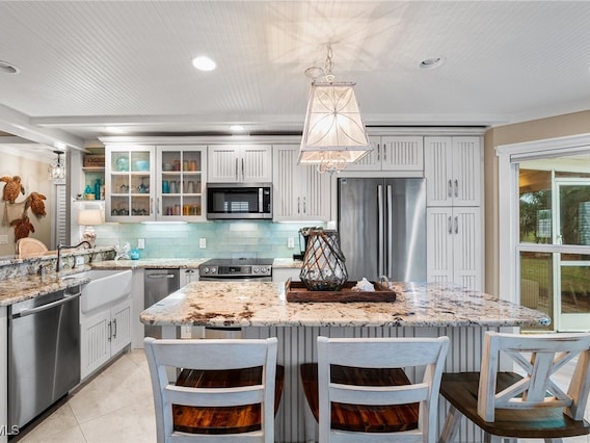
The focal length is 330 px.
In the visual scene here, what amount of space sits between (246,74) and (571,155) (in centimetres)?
325

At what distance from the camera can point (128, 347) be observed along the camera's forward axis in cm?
348

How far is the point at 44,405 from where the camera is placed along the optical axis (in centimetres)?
219

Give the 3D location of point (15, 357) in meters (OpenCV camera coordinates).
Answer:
(-1.73, 0.84, 1.94)

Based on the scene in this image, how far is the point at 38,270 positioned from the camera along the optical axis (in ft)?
9.21

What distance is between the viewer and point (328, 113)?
1636 millimetres

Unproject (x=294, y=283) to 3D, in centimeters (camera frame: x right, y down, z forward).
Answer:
(-1, 37, 197)

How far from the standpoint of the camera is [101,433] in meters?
2.12

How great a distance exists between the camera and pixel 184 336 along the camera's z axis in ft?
11.6

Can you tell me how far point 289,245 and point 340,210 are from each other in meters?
0.85

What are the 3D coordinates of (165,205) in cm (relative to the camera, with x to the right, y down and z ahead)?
(-160, -20, 396)

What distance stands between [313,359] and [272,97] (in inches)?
88.7

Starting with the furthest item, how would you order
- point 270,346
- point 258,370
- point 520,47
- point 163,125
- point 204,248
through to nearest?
point 204,248 → point 163,125 → point 520,47 → point 258,370 → point 270,346

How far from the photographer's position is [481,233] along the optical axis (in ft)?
12.7

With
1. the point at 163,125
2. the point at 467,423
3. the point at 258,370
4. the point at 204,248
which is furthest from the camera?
the point at 204,248

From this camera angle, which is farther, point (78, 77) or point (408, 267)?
point (408, 267)

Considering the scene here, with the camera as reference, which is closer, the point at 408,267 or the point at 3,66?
the point at 3,66

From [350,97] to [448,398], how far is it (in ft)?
4.77

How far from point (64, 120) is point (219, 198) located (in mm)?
1819

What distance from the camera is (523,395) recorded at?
4.33 ft

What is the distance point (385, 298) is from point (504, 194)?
2.80 m

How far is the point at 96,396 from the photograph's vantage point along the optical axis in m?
2.57

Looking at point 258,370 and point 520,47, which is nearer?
point 258,370
